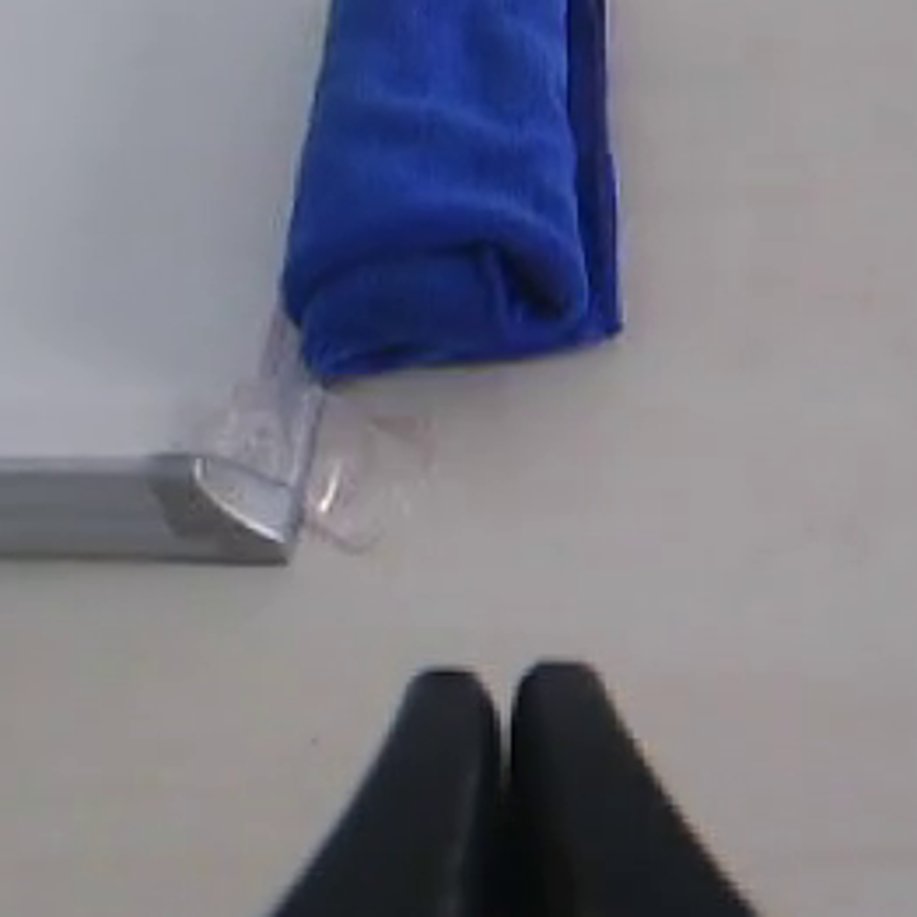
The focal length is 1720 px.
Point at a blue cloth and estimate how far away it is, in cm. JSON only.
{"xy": [456, 176], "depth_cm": 40.2}
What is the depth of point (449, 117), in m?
0.419
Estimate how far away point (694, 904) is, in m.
0.085
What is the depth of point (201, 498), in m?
0.371
